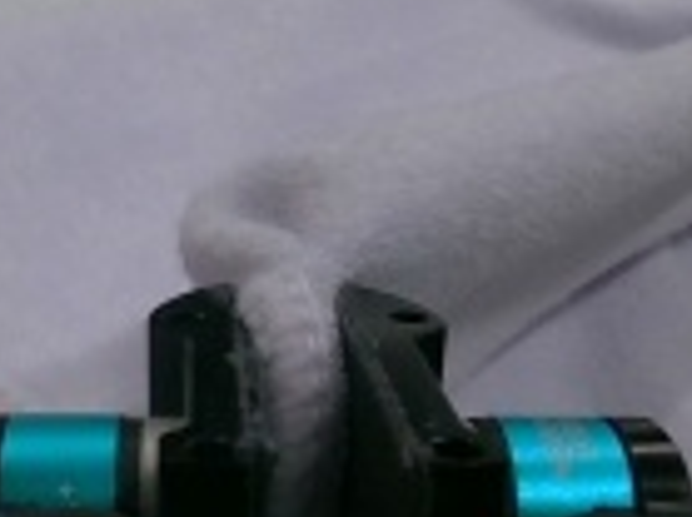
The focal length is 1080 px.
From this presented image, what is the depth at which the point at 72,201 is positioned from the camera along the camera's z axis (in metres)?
0.207

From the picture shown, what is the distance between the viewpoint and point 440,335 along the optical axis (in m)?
0.104

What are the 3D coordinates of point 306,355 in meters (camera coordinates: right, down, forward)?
(-0.004, 0.009, 0.101)

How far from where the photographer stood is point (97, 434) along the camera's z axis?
0.082m

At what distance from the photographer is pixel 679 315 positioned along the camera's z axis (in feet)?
0.890

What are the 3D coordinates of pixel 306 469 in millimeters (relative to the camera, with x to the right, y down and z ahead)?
(-4, 19, 95)

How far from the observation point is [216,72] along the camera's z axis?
0.272 metres

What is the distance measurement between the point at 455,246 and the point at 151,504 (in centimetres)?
11.3

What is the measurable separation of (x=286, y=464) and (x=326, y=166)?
3.49 inches

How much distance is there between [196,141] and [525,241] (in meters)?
0.082

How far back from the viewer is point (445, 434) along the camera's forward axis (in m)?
0.082

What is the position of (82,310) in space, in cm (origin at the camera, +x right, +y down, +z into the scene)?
(-4.5, 0.9, 18.1)

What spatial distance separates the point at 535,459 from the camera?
0.277 ft

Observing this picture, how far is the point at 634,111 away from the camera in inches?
9.44

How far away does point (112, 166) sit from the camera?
0.732 ft
